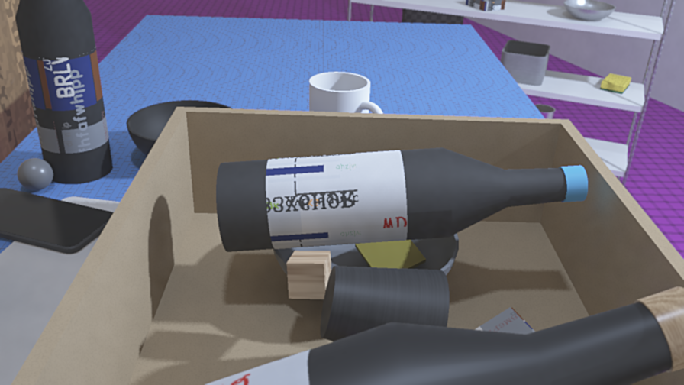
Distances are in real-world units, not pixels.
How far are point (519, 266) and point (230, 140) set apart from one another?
31.4 cm

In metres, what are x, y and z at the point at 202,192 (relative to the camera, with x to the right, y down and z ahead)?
(-0.148, 0.000, 0.698)

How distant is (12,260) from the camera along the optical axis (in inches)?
24.39

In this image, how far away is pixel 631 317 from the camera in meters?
0.257

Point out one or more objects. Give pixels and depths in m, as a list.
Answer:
- cup (382, 299): 0.444 m
- ball (34, 174): 0.724 m
- bottle (374, 197): 0.517 m
- cube (308, 274): 0.492 m

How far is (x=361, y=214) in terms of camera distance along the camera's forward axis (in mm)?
519

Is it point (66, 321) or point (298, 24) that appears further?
point (298, 24)

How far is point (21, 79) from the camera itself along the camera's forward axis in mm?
1350

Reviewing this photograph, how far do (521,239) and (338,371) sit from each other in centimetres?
47.6

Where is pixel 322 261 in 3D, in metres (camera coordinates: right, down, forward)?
(-0.015, 0.052, 0.492)

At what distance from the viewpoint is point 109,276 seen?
43.6cm

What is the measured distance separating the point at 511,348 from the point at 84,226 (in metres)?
0.522

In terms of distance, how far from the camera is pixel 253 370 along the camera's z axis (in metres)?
0.274

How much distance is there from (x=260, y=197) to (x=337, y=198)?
0.060 m

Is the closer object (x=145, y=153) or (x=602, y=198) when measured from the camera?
(x=602, y=198)

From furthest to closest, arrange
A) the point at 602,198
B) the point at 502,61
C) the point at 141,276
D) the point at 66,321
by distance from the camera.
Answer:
the point at 502,61 > the point at 602,198 > the point at 141,276 > the point at 66,321

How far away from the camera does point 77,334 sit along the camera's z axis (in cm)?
38.2

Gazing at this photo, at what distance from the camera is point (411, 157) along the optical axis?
53.1 cm
